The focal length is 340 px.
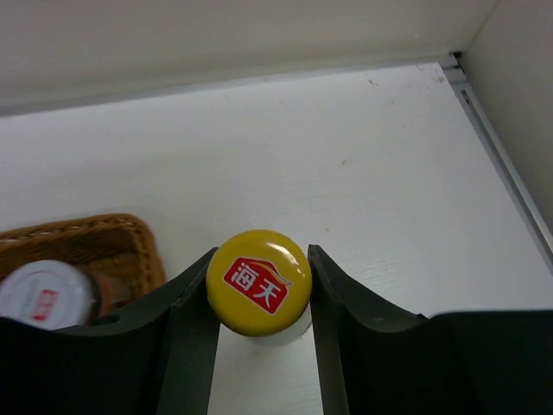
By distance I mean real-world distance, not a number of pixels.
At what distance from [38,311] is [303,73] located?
0.407 metres

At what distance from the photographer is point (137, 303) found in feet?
0.287

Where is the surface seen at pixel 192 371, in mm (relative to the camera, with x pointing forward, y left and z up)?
(92, 23, -44)

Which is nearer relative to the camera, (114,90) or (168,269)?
(168,269)

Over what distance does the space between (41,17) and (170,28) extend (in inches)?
4.96

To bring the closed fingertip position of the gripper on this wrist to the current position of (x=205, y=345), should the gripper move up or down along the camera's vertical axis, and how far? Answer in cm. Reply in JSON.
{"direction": "down", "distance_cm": 2.4}

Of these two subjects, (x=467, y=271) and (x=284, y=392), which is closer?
(x=284, y=392)

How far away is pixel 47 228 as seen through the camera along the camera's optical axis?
11.77 inches

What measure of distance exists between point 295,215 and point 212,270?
0.281m

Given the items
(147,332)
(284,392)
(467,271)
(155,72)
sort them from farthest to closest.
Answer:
(155,72) > (467,271) > (284,392) > (147,332)

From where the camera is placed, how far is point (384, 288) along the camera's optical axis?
354mm

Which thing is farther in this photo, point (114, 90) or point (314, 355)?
point (114, 90)

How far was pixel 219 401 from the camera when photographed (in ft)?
0.998

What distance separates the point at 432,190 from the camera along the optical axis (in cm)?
40.4

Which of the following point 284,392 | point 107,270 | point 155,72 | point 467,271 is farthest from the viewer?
point 155,72

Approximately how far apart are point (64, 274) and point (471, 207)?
1.361 feet

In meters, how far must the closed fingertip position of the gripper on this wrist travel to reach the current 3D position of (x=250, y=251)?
0.047

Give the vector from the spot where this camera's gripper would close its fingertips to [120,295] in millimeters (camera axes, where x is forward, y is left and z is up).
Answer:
(146, 133, -55)

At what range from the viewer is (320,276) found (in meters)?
0.105

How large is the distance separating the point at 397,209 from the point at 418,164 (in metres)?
0.072

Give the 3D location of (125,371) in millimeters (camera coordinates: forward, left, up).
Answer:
(54, 25, -26)

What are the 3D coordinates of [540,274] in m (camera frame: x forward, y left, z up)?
(0.369, -0.288, -0.070)

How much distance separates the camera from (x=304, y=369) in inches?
12.53

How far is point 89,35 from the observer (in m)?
0.368

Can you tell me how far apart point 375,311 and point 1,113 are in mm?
520

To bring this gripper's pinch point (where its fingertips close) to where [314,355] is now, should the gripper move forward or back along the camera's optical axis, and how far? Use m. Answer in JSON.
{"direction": "forward", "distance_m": 0.174}

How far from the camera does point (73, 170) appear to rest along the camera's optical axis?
1.282 feet
